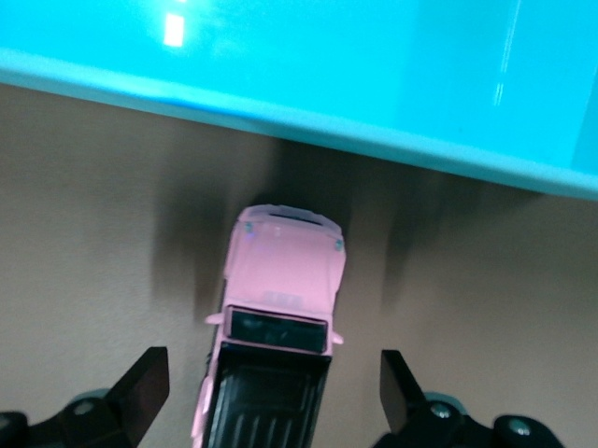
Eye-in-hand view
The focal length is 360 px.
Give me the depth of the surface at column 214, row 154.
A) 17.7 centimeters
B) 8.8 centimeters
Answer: A
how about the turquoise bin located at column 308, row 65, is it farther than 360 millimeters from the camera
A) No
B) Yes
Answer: A
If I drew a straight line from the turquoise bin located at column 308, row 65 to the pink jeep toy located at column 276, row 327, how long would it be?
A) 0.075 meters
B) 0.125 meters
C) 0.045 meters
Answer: B
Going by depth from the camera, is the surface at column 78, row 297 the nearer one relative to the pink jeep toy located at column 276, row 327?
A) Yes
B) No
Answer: B
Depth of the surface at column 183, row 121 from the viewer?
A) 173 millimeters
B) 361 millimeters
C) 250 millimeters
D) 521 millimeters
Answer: A
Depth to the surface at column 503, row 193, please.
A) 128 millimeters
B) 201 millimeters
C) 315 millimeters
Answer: B
